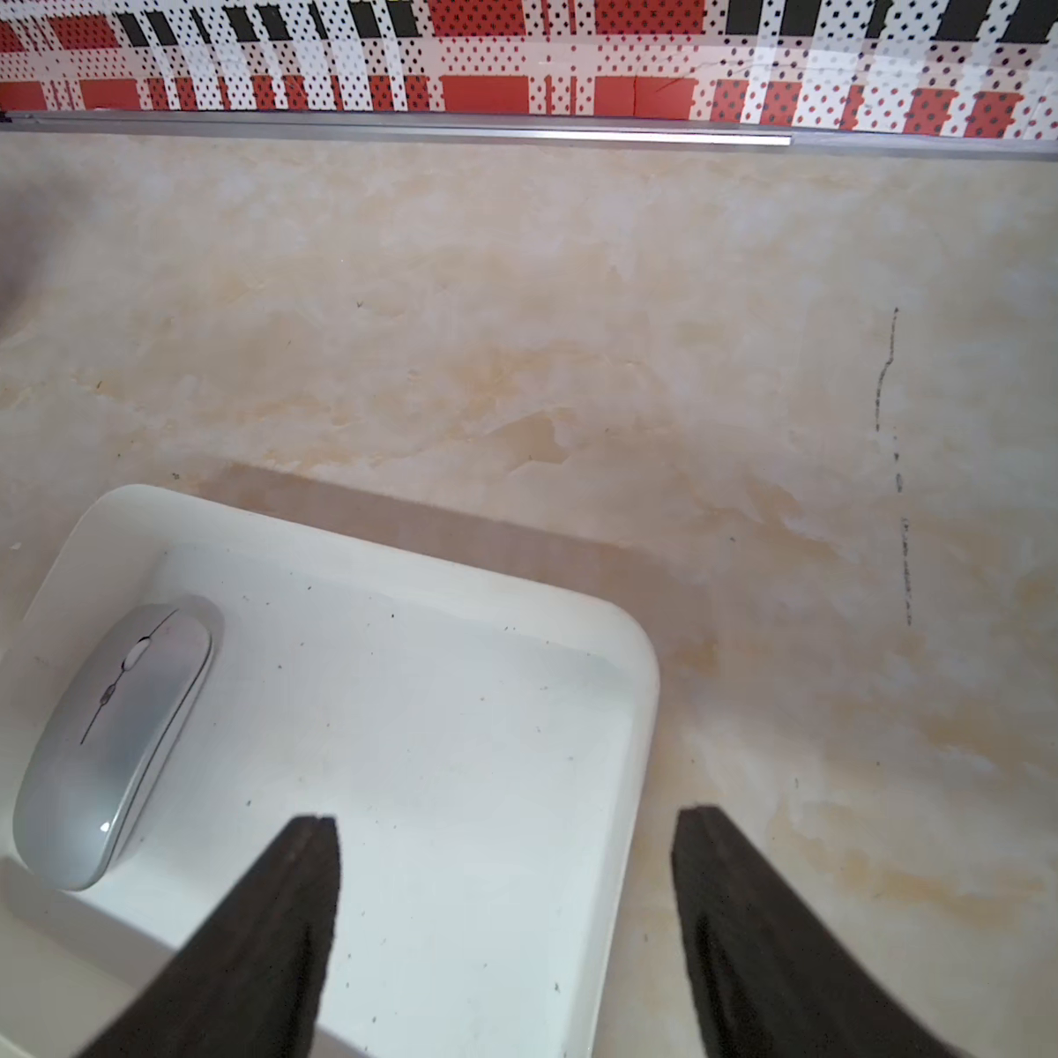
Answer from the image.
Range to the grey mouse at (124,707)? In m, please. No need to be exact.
~0.25 meters
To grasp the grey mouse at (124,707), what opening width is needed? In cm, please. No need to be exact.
~5 centimeters
